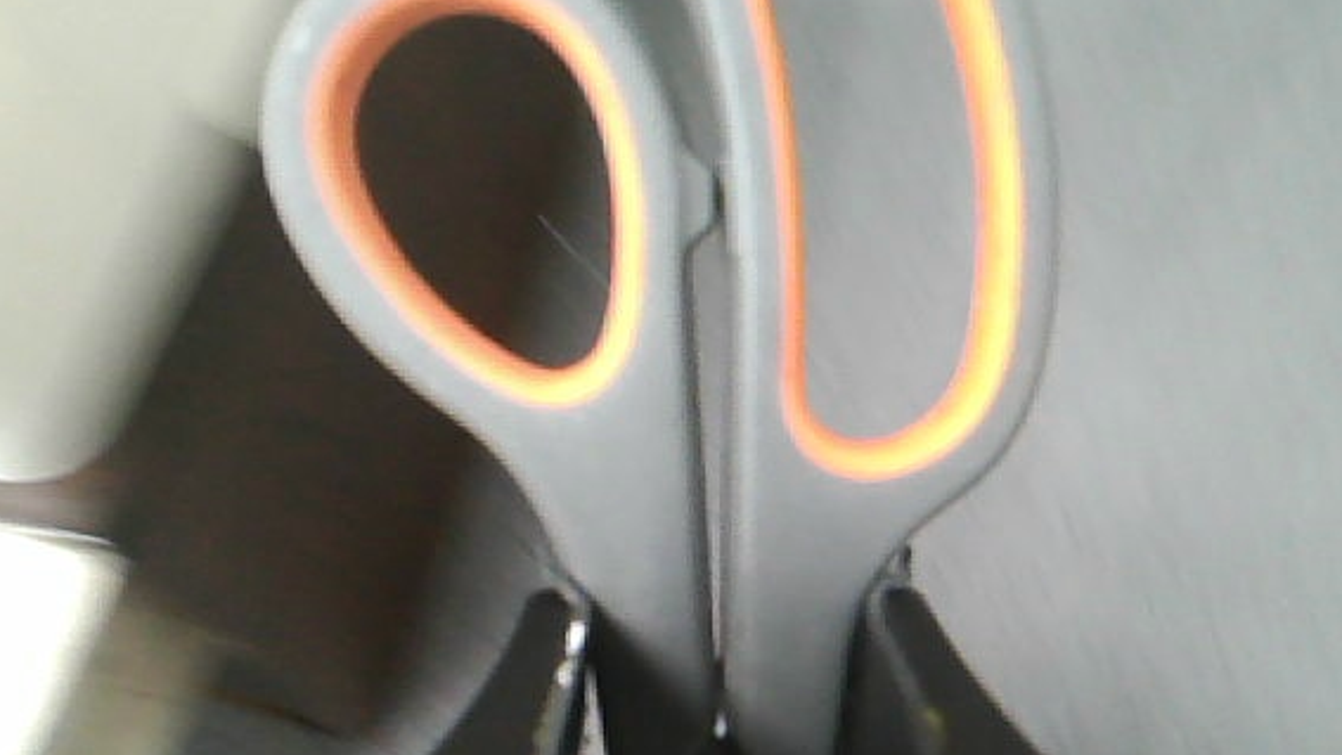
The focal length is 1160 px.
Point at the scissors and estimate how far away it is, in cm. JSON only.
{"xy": [597, 434], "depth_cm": 10.2}
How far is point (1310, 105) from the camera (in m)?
0.461
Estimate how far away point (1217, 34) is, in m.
0.479
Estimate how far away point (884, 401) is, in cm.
41.9
